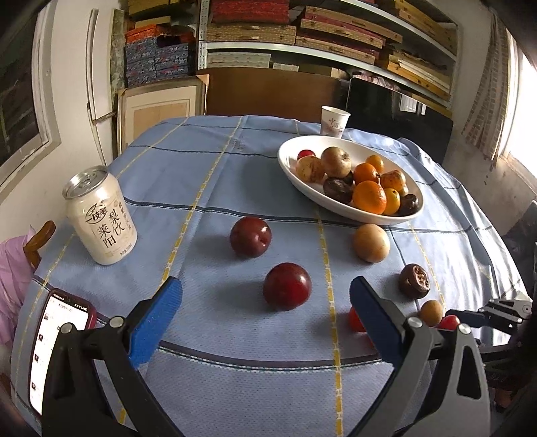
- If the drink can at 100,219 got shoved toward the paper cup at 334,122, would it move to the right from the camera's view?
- Yes
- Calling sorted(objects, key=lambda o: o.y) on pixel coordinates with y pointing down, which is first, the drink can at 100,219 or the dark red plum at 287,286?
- The drink can
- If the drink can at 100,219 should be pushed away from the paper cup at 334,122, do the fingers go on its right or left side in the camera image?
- Right
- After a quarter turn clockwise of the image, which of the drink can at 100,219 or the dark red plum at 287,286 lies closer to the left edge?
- The dark red plum
